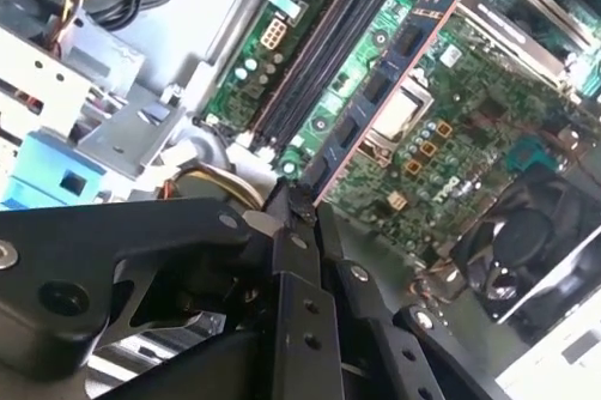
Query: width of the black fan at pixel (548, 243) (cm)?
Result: 9.0 cm.
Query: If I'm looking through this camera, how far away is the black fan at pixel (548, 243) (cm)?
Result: 29.0 cm.
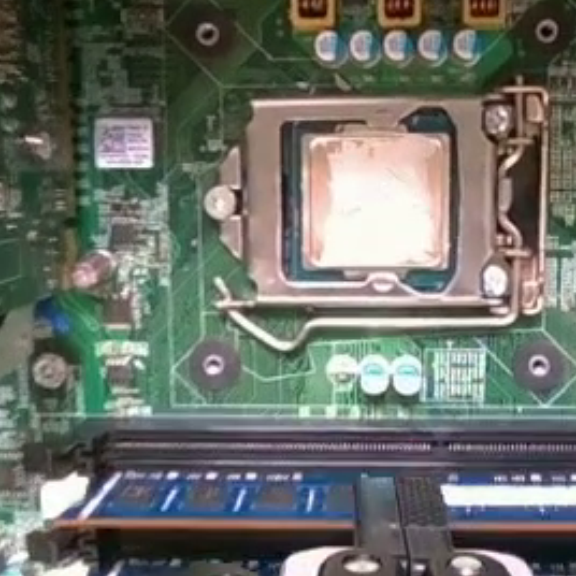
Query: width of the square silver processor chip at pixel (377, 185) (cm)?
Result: 3.2 cm.
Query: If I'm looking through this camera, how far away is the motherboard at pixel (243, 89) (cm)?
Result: 19.0 cm.
